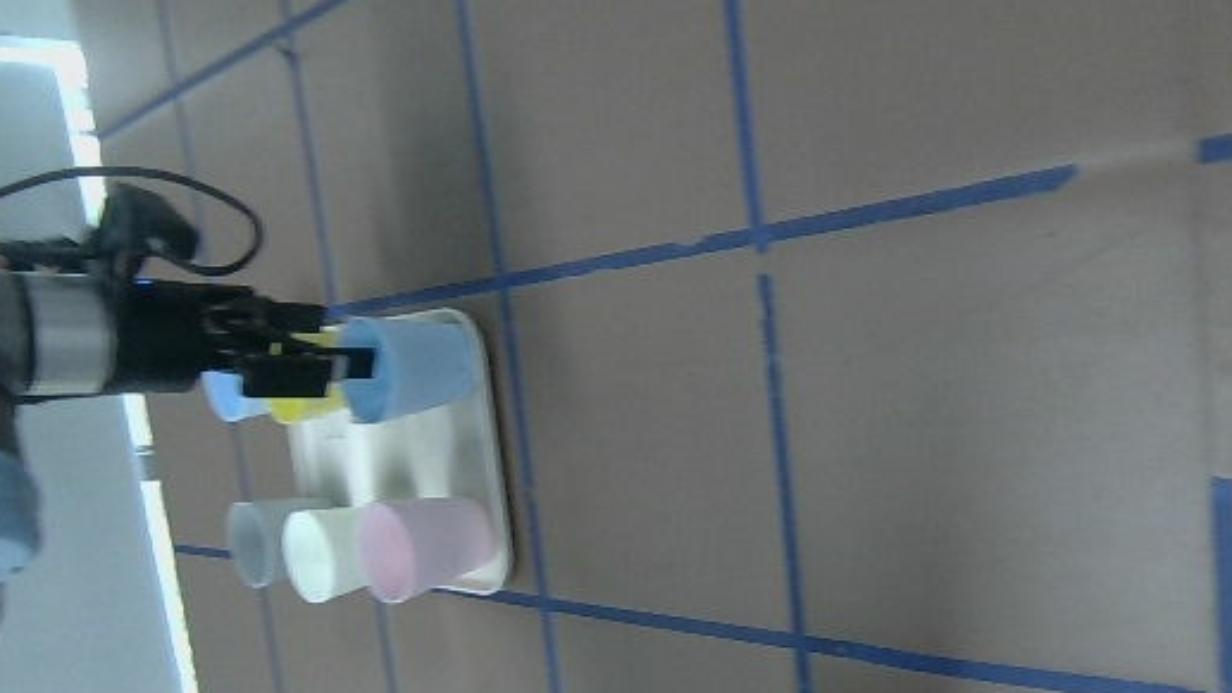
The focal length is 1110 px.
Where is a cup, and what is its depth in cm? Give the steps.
Position in the image: (418, 544)
Edges: (361, 554), (496, 542)
Size in the image = √((496 - 361)² + (554 - 542)²) = 136 px
Actual size ≈ 10.2 cm
Depth = focal length · actual size / size in the image = 1110 · 10.2 / 136 = 83.2 cm
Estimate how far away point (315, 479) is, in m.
1.046
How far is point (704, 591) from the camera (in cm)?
71.1
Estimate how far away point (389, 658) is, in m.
1.014
